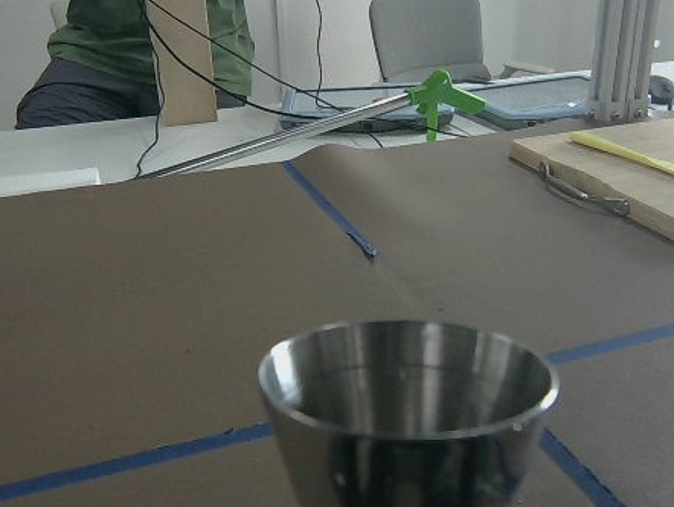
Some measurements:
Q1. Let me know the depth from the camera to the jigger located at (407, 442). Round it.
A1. 16 cm

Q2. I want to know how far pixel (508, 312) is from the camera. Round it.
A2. 43 cm

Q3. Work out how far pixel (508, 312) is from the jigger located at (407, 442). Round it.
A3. 29 cm

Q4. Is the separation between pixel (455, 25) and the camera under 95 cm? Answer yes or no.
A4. no

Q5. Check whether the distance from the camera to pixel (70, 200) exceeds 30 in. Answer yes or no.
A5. no

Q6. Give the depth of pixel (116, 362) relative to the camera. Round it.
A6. 39 cm

